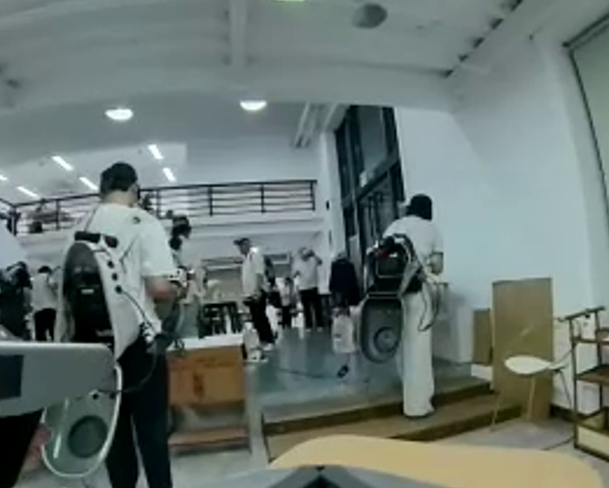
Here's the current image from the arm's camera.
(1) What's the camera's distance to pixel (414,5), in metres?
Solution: 2.198 m
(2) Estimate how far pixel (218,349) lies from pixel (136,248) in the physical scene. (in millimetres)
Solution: 1042 mm
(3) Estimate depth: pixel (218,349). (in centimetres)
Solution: 213.8 cm
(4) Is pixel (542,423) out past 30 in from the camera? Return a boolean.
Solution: true
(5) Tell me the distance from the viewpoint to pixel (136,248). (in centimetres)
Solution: 133.3 cm
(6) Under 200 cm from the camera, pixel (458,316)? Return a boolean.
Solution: false
